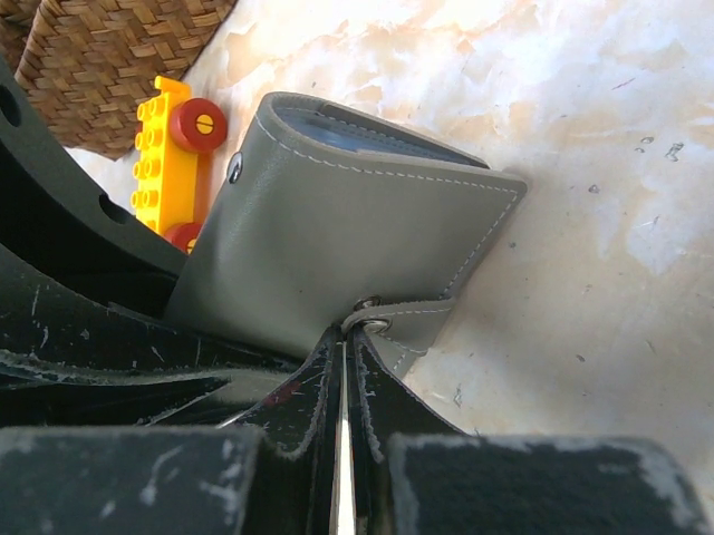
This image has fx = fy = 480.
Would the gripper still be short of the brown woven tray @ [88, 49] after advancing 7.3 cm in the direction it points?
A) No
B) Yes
B)
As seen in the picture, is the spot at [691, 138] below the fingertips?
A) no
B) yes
A)
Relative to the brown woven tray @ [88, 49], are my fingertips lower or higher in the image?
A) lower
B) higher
A)
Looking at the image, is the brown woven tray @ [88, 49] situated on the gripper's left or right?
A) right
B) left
B)
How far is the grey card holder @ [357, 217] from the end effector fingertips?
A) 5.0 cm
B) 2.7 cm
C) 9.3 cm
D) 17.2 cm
A)
